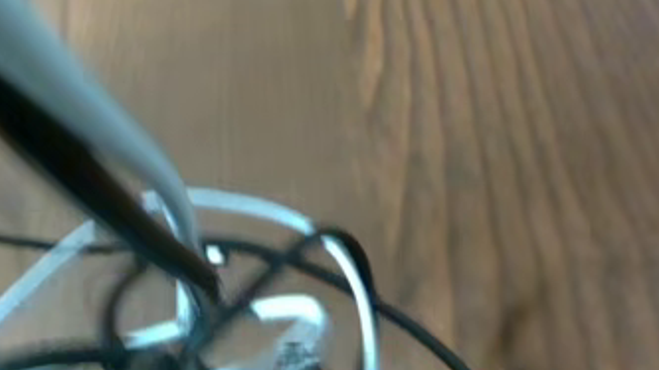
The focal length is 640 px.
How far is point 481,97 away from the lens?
289 mm

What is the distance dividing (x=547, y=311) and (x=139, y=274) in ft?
0.554

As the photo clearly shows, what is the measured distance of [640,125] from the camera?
0.263 meters

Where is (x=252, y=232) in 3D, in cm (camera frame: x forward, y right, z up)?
(28.5, -3.5, -2.1)

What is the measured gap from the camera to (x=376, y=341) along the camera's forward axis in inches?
9.65

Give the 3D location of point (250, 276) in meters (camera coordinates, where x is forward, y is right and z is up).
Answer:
(0.273, -0.034, -0.039)

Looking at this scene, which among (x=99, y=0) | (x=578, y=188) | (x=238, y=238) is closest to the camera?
(x=578, y=188)

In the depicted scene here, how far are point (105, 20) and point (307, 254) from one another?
0.769 feet

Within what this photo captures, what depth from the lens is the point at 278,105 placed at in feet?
1.050

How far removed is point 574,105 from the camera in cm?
27.5

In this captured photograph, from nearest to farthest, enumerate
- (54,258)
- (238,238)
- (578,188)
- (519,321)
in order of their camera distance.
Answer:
(519,321), (578,188), (238,238), (54,258)

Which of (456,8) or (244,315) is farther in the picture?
(456,8)

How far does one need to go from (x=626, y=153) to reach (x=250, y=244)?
0.486ft

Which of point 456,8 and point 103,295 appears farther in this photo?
point 456,8

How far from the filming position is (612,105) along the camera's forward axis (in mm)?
270

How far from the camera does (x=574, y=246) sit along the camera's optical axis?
24.5 cm

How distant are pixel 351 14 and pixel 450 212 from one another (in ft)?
0.420

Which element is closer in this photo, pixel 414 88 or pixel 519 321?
pixel 519 321

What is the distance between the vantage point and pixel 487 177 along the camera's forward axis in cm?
26.9

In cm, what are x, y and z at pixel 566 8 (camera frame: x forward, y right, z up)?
(30.1, 10.0, 7.6)

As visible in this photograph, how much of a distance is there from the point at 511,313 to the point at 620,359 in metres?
0.034

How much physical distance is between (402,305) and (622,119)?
0.357ft

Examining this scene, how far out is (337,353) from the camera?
246 mm
